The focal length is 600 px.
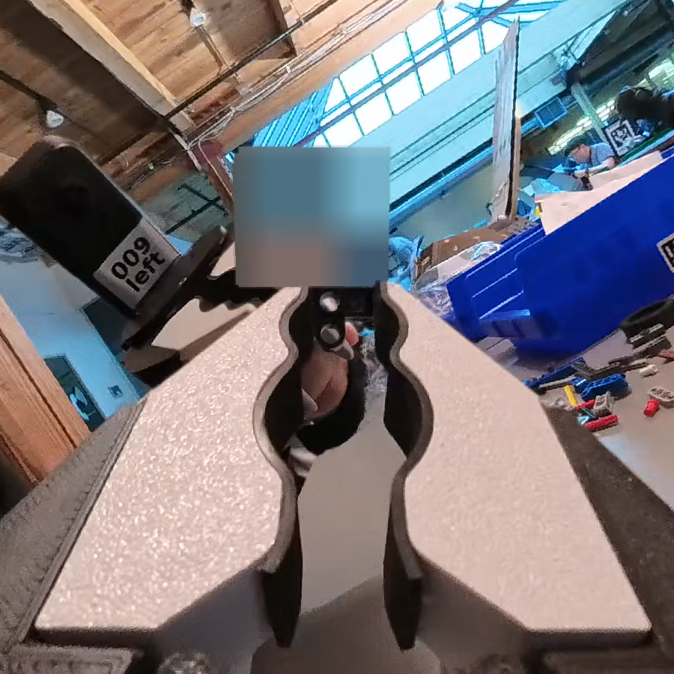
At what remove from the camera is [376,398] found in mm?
955

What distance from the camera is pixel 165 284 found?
294 mm

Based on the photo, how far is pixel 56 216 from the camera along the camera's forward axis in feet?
0.886

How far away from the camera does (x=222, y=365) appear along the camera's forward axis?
0.102m

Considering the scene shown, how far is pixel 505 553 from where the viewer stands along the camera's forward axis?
71 millimetres
